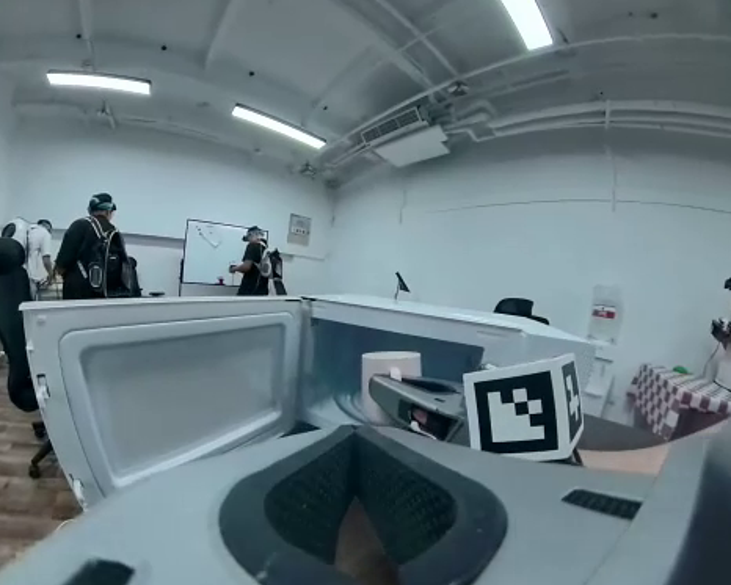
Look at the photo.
camera-to-pixel <377, 93> minus camera-to-cup located at <389, 369>?
A) 4.44 metres B) 8.74 metres C) 1.14 metres D) 2.25 metres
D
camera-to-pixel <443, 119> minus camera-to-pixel <160, 374>?
A) 1.18 metres B) 2.19 metres
B
camera-to-pixel <352, 123> minus camera-to-pixel <515, 231>?
A) 0.78 metres B) 0.37 metres C) 0.53 metres
A
Estimate the real-world distance between pixel <193, 171> and the cup located at <389, 369>.
A) 4.24 metres B) 8.79 metres C) 18.22 metres D) 2.04 metres
A
Say the depth of pixel <193, 259>.
A) 2.79 metres B) 5.58 metres
A
Give the 3D distance separating pixel <515, 231> and pixel <160, 374>.
A) 1.36 metres B) 0.29 metres C) 0.62 metres D) 2.97 metres
D
what depth is pixel <193, 171> at
A) 12.02 metres B) 2.94 metres C) 5.94 metres
B
